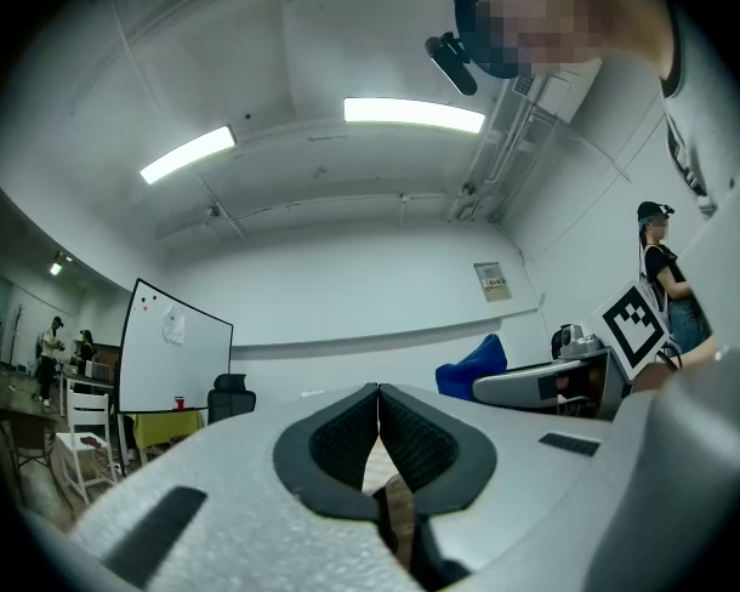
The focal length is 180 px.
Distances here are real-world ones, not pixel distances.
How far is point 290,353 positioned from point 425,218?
2524mm

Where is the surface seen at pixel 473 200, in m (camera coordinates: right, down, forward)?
(1.463, -1.351, 2.196)

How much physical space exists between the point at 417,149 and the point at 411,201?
26.45 inches

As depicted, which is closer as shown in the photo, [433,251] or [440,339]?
[440,339]

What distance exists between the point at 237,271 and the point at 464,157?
3.335m

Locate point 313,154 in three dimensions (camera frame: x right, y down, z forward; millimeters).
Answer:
(-650, -1612, 1729)

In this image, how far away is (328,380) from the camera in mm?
1788

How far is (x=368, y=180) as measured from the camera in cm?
211.8

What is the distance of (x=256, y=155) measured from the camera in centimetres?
158.1

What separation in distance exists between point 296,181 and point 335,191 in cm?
51.4

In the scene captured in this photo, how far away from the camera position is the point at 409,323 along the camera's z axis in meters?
1.869

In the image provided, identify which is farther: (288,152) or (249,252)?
(249,252)

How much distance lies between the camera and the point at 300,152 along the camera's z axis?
167.3cm

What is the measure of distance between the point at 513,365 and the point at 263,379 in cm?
284.7

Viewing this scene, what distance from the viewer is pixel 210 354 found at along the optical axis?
141.2 centimetres

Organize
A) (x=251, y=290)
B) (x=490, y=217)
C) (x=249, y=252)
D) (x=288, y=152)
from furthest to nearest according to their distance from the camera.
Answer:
(x=490, y=217)
(x=249, y=252)
(x=251, y=290)
(x=288, y=152)

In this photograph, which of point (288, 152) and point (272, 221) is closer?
point (288, 152)

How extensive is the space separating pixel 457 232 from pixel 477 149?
1125 millimetres

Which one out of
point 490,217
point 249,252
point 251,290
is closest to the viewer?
point 251,290

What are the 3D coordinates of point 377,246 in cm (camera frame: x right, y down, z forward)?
(9.9, -62.6, 226.9)

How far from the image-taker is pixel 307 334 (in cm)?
184.0

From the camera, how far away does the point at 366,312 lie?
192.4 centimetres

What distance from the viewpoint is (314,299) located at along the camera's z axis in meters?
1.991
